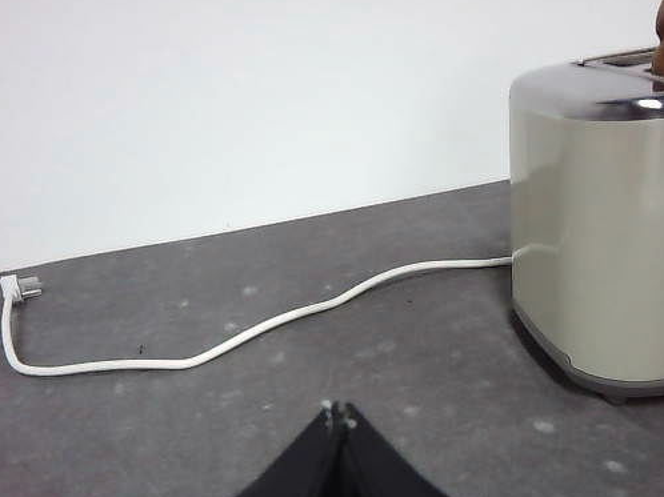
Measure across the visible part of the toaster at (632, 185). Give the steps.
Physical size ≈ 21.4 cm
Opposite edges: (632, 51), (632, 396)
Size in pixels = 396 - 51 = 345 px
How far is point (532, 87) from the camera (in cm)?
34.9
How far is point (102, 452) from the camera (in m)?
0.398
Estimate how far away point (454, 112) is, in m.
0.754
